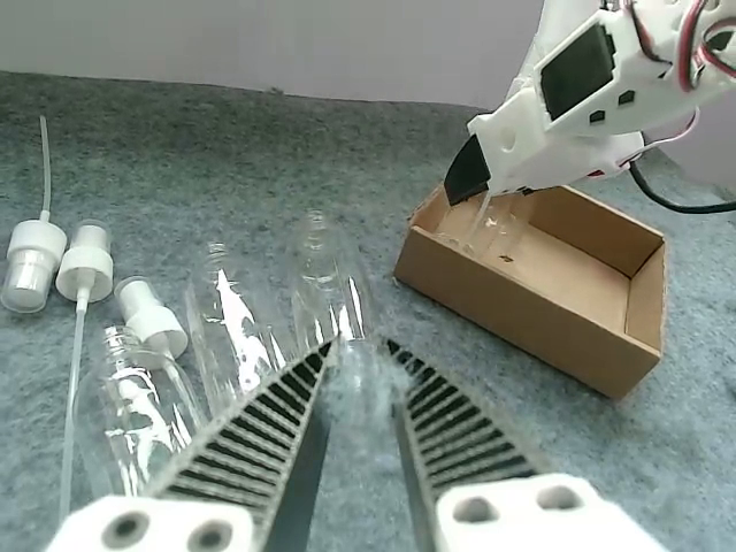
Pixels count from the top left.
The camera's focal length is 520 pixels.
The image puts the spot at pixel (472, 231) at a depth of 15.3 inches.
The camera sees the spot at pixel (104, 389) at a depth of 8.6 inches.
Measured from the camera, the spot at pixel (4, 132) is 12.7 inches away.
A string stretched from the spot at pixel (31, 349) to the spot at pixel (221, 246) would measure 4.3 inches.
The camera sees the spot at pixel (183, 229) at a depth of 12.0 inches.
